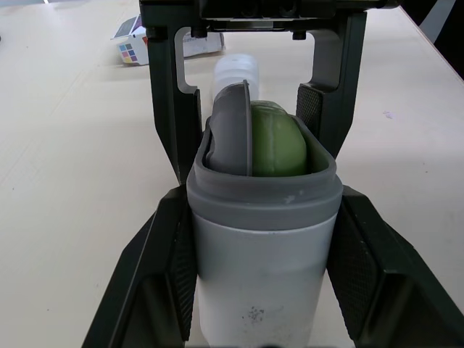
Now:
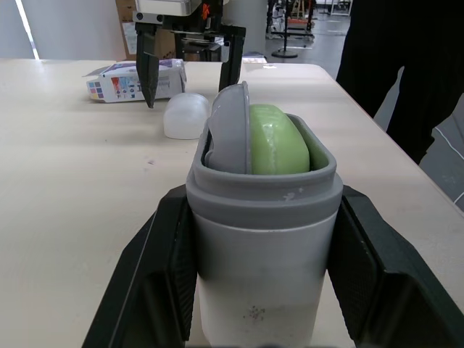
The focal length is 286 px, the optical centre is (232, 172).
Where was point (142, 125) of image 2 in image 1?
hidden
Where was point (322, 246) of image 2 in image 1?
on the gripper
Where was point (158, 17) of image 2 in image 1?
out of view
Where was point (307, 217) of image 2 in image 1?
on the gripper
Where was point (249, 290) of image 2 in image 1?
moved
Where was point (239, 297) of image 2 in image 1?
moved
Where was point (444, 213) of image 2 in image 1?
out of view
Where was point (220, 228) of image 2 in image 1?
on the gripper
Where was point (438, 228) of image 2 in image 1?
out of view
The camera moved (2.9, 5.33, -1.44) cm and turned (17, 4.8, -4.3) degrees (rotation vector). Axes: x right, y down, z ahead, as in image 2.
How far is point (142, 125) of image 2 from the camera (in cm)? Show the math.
In image 1: hidden, so can't triangulate
Depth ≈ 27.7 cm
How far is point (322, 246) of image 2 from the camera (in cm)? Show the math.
In image 1: it moves with the camera, so can't triangulate
Depth ≈ 7.4 cm
